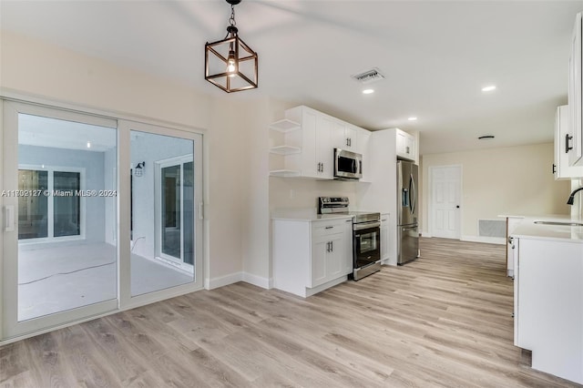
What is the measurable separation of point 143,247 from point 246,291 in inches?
53.2

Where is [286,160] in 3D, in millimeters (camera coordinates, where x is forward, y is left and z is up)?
(3895, 69, 459)

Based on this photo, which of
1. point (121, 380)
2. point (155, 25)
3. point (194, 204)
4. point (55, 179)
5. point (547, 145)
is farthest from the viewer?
point (547, 145)

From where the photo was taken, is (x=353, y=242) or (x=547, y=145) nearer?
(x=353, y=242)

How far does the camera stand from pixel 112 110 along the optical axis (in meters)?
2.85

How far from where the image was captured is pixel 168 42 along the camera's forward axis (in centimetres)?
244

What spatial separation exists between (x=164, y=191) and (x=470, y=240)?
24.8 feet

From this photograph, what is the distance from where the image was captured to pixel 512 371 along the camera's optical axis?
1.93 meters

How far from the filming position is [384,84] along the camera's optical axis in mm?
3312

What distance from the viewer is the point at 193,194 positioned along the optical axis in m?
3.65

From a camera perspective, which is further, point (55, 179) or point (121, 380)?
point (55, 179)

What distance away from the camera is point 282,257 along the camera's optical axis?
363 cm

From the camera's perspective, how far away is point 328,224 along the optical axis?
11.9 ft

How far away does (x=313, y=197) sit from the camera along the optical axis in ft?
14.6

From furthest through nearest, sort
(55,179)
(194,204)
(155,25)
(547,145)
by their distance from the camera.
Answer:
(547,145)
(194,204)
(55,179)
(155,25)

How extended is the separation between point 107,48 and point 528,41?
3669mm

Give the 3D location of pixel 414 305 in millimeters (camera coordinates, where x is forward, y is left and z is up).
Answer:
(3090, -1353, -1223)

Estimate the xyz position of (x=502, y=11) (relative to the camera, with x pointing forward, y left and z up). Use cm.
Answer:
(201, -150, 130)

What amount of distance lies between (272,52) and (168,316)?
109 inches

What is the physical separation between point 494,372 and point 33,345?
11.5 feet

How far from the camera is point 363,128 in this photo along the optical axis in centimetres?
531

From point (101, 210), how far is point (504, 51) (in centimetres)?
421

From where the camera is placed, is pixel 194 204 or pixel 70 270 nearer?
pixel 70 270
